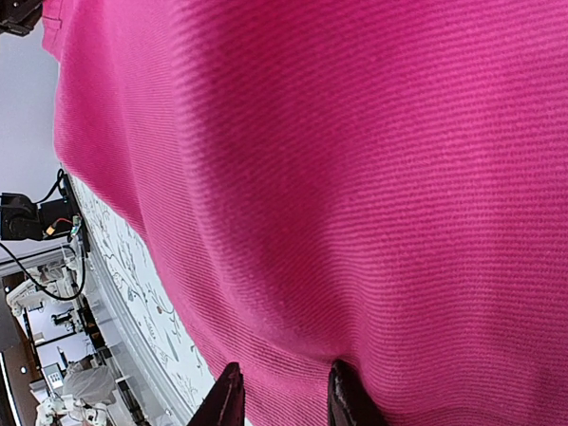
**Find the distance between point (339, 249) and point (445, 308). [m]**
around 0.028 metres

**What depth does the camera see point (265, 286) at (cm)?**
around 7.5 centimetres

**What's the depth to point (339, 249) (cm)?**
around 7.2 centimetres

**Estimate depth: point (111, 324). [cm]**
around 50.2 centimetres

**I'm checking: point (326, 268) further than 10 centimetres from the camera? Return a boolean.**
false

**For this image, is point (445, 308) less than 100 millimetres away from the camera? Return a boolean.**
true

